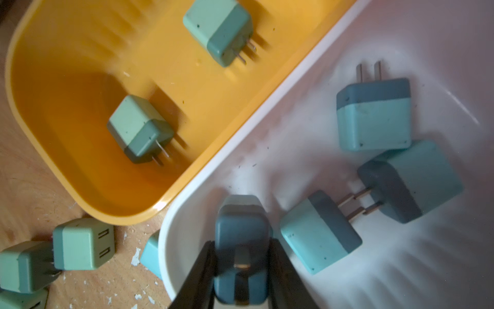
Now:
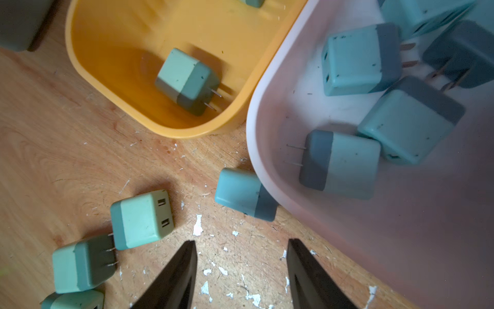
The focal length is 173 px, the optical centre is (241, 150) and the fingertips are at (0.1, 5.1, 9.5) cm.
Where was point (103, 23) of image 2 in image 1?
[56, 56]
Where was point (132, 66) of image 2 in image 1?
[90, 92]
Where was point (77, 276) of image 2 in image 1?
[18, 281]
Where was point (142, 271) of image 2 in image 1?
[83, 281]
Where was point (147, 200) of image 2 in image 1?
[87, 234]
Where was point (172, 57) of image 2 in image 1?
[125, 106]
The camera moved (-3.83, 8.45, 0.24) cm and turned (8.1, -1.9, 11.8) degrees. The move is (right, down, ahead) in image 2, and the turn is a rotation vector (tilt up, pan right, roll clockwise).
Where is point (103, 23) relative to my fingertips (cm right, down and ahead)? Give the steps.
Match in image 1: (56, 56)
Lens distortion: small
Corrected for the turn = (56, 56) rotated by (-8.1, 1.9, -11.8) degrees = (65, 123)
Shift in y = 123 - 23 = 100 px
Pixels from centre = 123 - 150 = -27 px
Depth = (focal length × move down - pixels from centre × move ahead) / shift = (173 × 8.45 - (-27) × 0.24) / 100 = (1461.85 - (-6.48)) / 100 = 1468.33 / 100 = 14.7 cm
Right of the camera ≈ -11.7 cm
Down from the camera ≈ -10.1 cm
From the fingertips = (right, down, depth) - fingertips = (-11.7, -10.1, 14.7) - (0.1, 5.1, 9.5) = (-11.8, -15.2, 5.2) cm
Would closing now pinch that exact spot? no
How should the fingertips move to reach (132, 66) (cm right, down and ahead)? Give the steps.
Match in image 1: (90, 92)
Lens distortion: small
Corrected for the turn = (90, 92) rotated by (-8.1, 1.9, -11.8) degrees = (97, 149)
Shift in y = 149 - 66 = 83 px
Pixels from centre = 149 - 150 = -1 px
Depth = (focal length × move down - pixels from centre × move ahead) / shift = (173 × 8.45 - (-1) × 0.24) / 83 = (1461.85 - (-0.24)) / 83 = 1462.09 / 83 = 17.6 cm
Right of the camera ≈ -11.1 cm
Down from the camera ≈ -8.0 cm
From the fingertips = (right, down, depth) - fingertips = (-11.1, -8.0, 17.6) - (0.1, 5.1, 9.5) = (-11.2, -13.1, 8.1) cm
Would closing now pinch that exact spot? no
